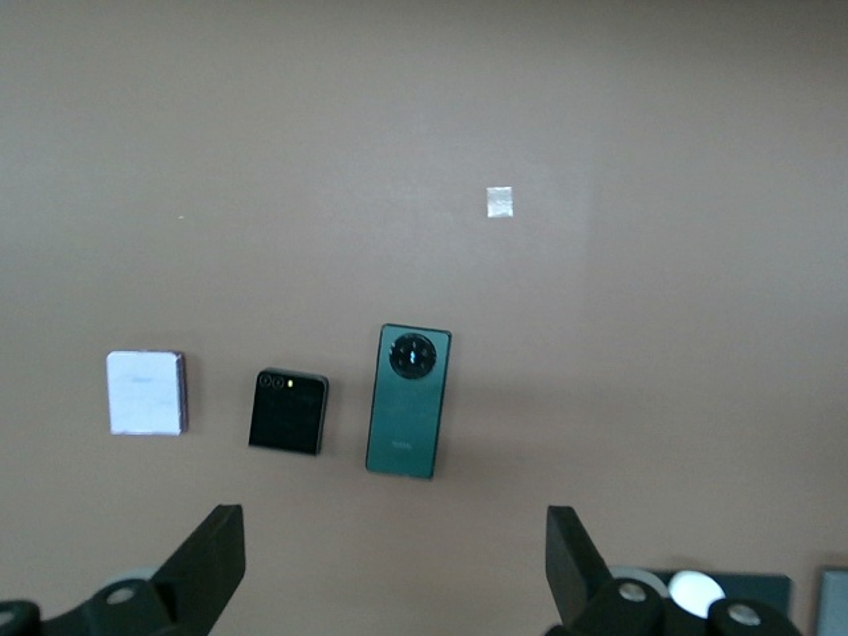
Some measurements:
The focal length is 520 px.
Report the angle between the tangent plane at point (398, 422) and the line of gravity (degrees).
88°.
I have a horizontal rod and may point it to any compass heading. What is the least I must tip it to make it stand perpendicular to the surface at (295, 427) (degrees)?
89°.
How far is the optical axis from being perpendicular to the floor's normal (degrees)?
85°.
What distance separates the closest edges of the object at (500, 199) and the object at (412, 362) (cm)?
12.2 centimetres.
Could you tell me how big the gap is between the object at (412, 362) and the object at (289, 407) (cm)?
4.5 centimetres.
